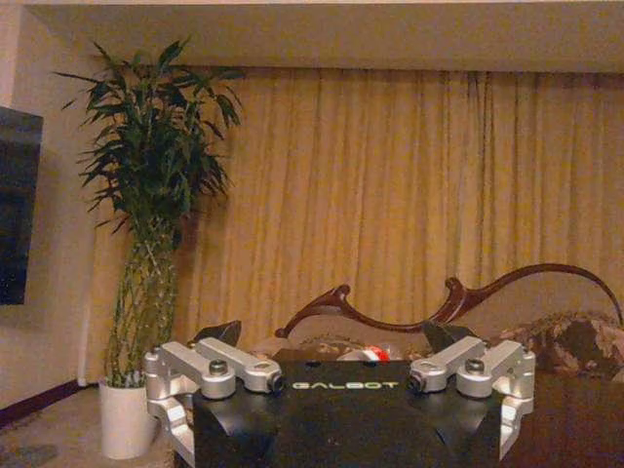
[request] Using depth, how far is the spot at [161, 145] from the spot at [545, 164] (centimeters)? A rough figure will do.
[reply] It comes to 231 centimeters.
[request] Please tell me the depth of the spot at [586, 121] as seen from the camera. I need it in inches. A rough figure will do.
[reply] 96 inches.
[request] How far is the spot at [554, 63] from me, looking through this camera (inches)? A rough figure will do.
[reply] Maybe 92 inches.
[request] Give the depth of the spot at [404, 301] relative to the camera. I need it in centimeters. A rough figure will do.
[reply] I'd estimate 249 centimeters.
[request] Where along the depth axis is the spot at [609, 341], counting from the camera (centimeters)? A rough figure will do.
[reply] The spot at [609, 341] sits about 158 centimeters away.
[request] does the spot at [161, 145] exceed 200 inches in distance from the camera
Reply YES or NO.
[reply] NO
